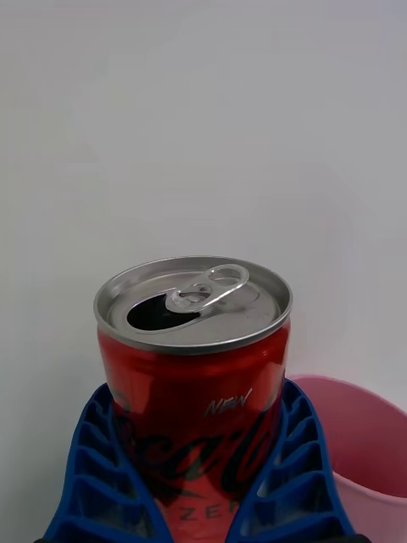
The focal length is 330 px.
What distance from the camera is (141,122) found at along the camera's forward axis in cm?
20.3

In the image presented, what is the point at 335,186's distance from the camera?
315mm

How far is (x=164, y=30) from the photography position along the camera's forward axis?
19.4 centimetres

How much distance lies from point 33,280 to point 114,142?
95 millimetres

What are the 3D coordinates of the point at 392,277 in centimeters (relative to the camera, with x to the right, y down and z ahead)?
(24.6, 0.6, 43.0)

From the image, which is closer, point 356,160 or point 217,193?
point 217,193

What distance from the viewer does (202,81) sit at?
0.22m

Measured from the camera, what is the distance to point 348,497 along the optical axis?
0.833 ft

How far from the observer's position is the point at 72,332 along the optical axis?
0.22m

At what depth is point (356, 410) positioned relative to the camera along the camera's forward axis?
38.4 centimetres

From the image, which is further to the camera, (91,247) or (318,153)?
(318,153)

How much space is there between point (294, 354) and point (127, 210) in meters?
0.25

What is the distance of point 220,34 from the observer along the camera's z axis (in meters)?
0.21

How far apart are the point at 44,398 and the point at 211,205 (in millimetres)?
178

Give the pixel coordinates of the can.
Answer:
(195, 373)

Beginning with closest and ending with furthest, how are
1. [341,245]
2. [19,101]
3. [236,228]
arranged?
[19,101], [236,228], [341,245]

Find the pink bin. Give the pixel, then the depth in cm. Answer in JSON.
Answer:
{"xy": [359, 450], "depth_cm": 37.7}

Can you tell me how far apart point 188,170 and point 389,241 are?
29.0 centimetres

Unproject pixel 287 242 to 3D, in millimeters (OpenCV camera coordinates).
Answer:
(77, -28, 304)
